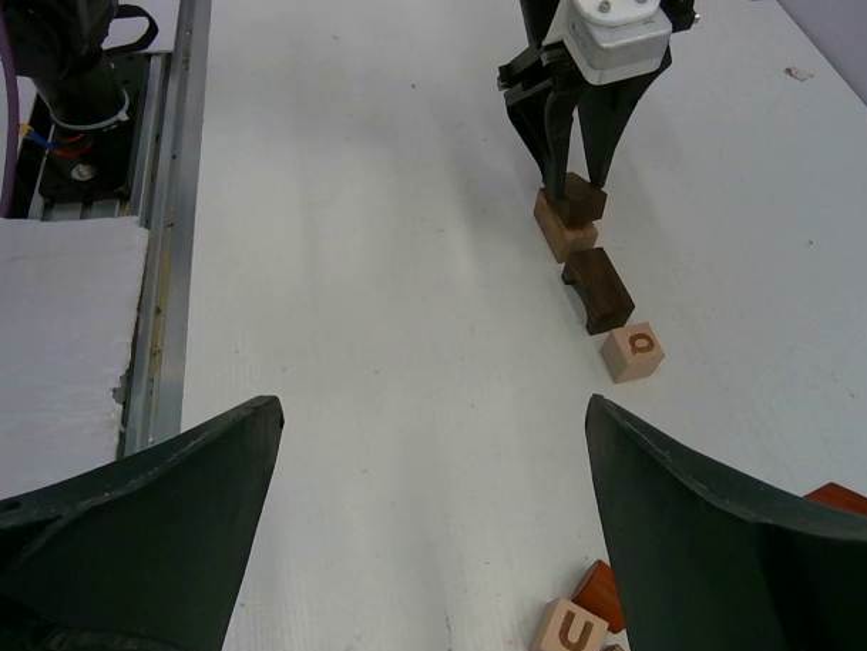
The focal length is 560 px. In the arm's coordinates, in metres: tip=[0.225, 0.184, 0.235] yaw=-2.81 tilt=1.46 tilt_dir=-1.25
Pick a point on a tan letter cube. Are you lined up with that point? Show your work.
Tan letter cube: pixel (571, 634)
Going straight down, the gripper lands at: (411, 576)
Offset right in the picture: about 0.086 m
Offset up in the picture: about -0.033 m
Picture right, in the arm's axes = (cos(yaw), sin(yaw)) = (cos(-2.81), sin(-2.81)) = (-0.946, -0.326)
Picture up, in the arm's axes = (-sin(yaw), cos(yaw)) = (0.326, -0.946)
Move = offset right * picture right + offset up * picture up = 0.086 * (-0.946, -0.326) + (-0.033) * (0.326, -0.946) = (-0.092, 0.003) m
Goal = tip + move = (0.225, 0.184) + (-0.092, 0.003) = (0.133, 0.187) m
Length of the move = sqrt((-0.092)^2 + 0.003^2) = 0.092 m
Lined up (within 0.02 m)? 0.092 >= 0.02, so no
